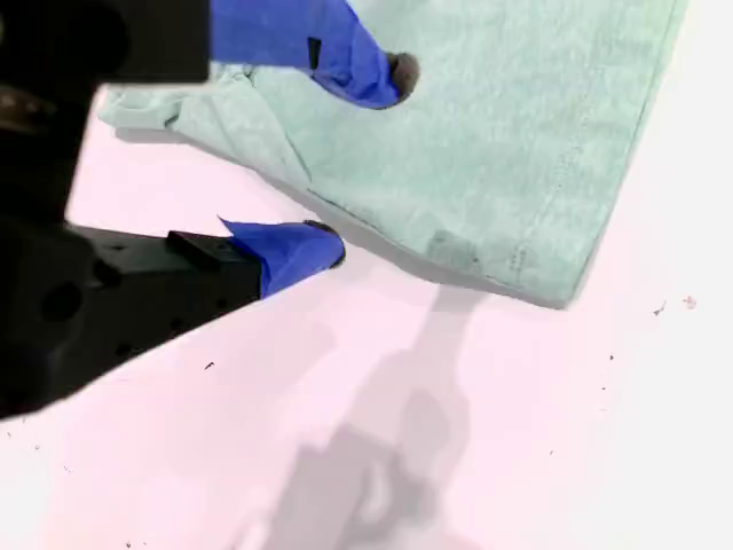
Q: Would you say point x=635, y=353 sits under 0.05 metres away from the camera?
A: no
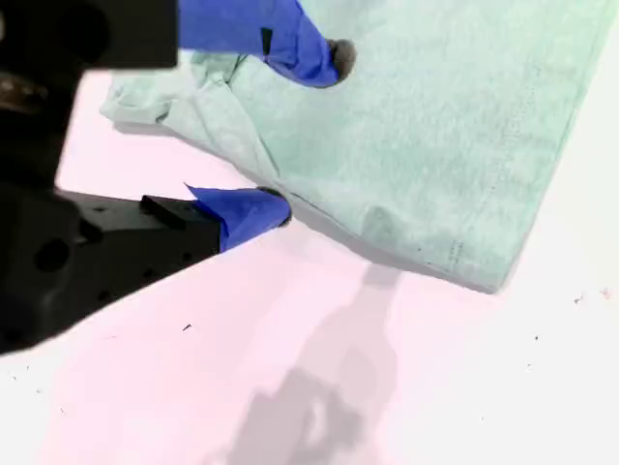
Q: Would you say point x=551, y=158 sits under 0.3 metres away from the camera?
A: yes
